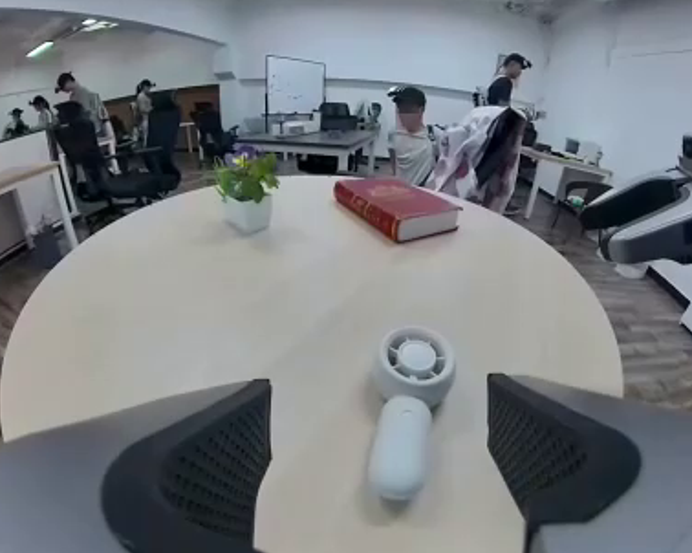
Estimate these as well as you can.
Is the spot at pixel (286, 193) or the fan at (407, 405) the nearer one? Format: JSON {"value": "fan at (407, 405)"}
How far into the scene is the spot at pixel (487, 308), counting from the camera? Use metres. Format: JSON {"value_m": 0.35}
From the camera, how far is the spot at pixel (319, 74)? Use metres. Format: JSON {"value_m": 4.08}
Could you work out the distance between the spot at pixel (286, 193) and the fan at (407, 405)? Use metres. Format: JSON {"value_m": 0.67}
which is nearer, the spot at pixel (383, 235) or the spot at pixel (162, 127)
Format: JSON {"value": "spot at pixel (383, 235)"}
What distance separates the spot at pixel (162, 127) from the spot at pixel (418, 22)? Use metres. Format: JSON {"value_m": 4.23}
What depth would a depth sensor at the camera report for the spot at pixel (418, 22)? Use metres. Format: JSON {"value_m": 3.33}
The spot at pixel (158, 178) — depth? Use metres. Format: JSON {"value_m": 2.02}
